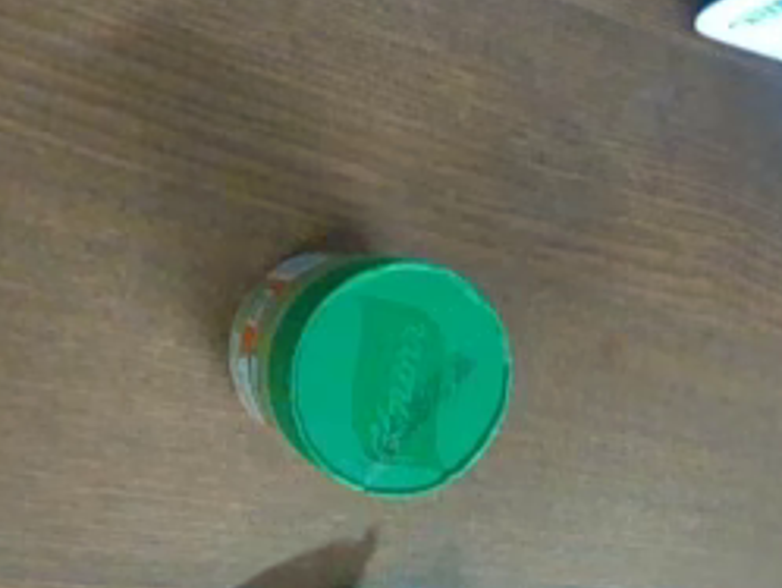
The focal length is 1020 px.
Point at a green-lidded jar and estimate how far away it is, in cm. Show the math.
Position in the image: (369, 331)
Edge pixels: (308, 460), (437, 266)
Apparent size = √((437 − 308)² + (460 − 266)²) = 233 px
Actual size ≈ 6.3 cm
Distance from the camera = focal length × actual size ÷ apparent size = 1020 × 6.3 ÷ 233 = 27.6 cm
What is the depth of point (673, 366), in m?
0.42
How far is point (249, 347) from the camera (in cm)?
30.6
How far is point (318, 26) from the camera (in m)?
0.35
